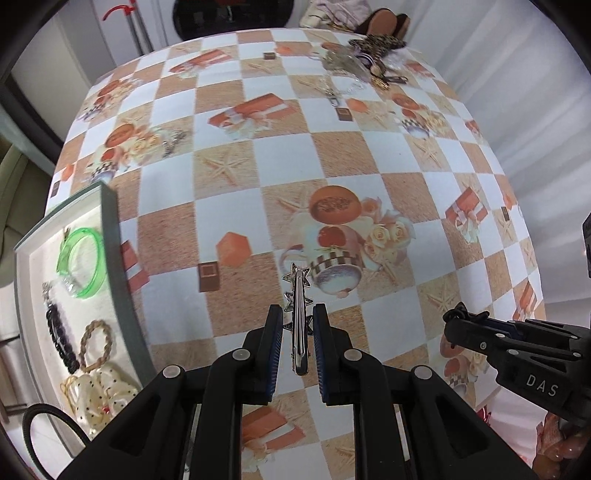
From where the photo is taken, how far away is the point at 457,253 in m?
0.22

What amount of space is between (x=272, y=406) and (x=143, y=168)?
279mm

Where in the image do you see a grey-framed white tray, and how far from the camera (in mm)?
(114, 266), 159 mm

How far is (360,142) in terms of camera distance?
0.25m

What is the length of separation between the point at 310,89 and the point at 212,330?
312mm

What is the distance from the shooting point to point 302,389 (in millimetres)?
168

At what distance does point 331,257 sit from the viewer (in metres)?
0.20

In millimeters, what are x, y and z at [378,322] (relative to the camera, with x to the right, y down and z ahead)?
(76, 75, 192)

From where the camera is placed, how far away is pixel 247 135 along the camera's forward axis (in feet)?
0.76

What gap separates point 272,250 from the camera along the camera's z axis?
0.655ft

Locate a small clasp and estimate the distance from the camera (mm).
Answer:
(333, 98), 266 mm

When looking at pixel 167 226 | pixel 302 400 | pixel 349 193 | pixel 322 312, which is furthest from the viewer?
pixel 349 193

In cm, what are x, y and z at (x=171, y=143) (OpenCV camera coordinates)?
(-14.3, -11.4, 22.0)

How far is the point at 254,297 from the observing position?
18.7 centimetres

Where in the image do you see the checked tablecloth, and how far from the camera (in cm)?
(296,159), 22.9 cm

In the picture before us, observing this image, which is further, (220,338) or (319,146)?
(319,146)

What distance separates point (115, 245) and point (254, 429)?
0.22m

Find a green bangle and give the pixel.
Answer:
(83, 262)

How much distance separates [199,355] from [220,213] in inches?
5.06

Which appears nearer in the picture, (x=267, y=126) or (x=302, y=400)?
(x=302, y=400)

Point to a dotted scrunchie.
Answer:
(103, 392)

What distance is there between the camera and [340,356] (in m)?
0.08

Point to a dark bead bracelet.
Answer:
(61, 340)
